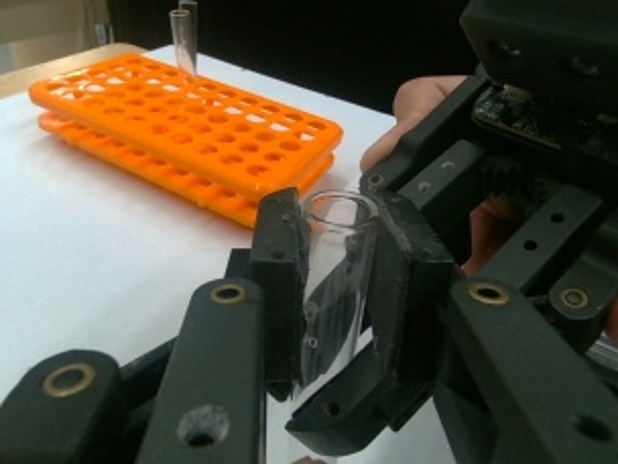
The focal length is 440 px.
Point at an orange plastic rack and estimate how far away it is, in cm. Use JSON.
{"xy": [224, 145], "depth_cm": 32.2}
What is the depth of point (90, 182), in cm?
35.1
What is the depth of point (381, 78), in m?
1.085
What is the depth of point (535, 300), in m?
0.099
